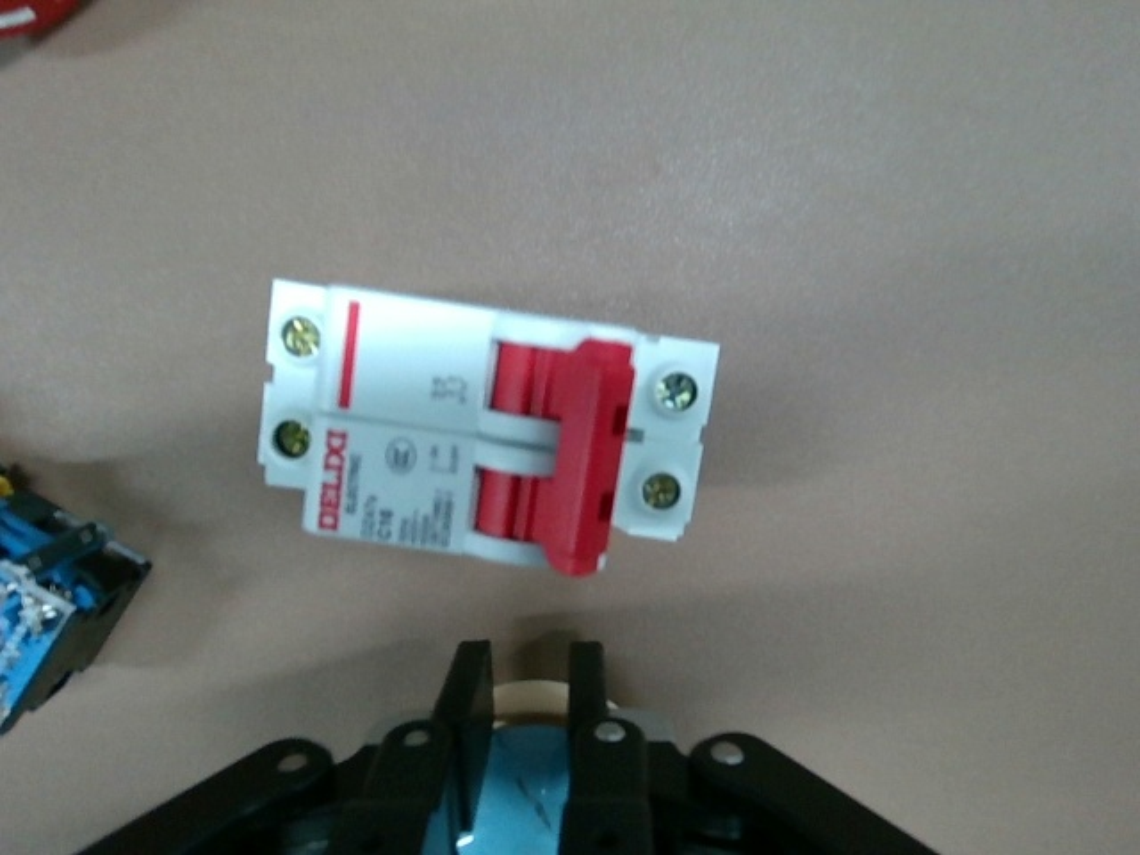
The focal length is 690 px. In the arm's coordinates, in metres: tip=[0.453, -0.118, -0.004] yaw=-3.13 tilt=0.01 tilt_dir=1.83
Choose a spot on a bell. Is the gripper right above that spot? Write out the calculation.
Bell: pixel (526, 791)
Where the gripper would land: (528, 681)
Error right in the image ≈ 0.001 m
Error up in the image ≈ -0.010 m
Image right, in the arm's axes = (cos(yaw), sin(yaw)) = (cos(-3.13), sin(-3.13)) = (-1.000, -0.012)
Image up, in the arm's axes = (-sin(yaw), cos(yaw)) = (0.012, -1.000)
Move = error right * image right + error up * image up = 0.001 * (-1.000, -0.012) + (-0.010) * (0.012, -1.000) = (-0.001, 0.010) m
New position = tip + move = (0.453, -0.118) + (-0.001, 0.010) = (0.452, -0.108) m
Length of the move = sqrt((-0.001)^2 + 0.010^2) = 0.010 m
Lined up (within 0.02 m)? 0.010 < 0.02, so yes
